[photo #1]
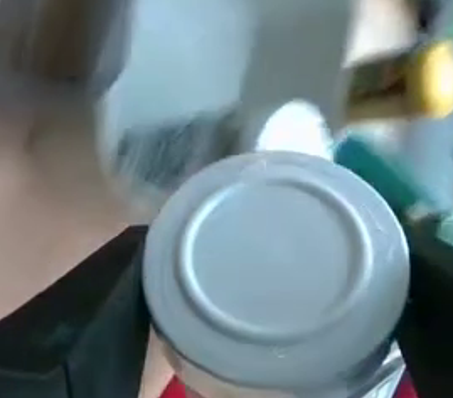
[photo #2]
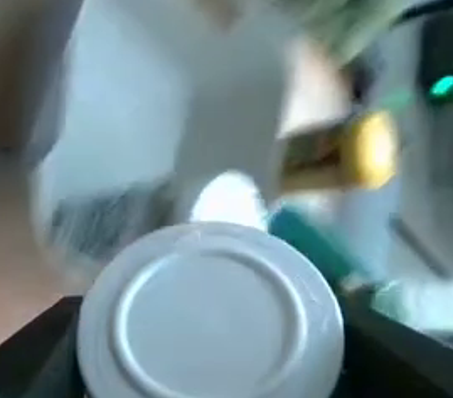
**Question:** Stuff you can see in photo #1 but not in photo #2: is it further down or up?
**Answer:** down

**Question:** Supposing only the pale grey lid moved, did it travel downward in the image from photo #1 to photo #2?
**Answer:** yes

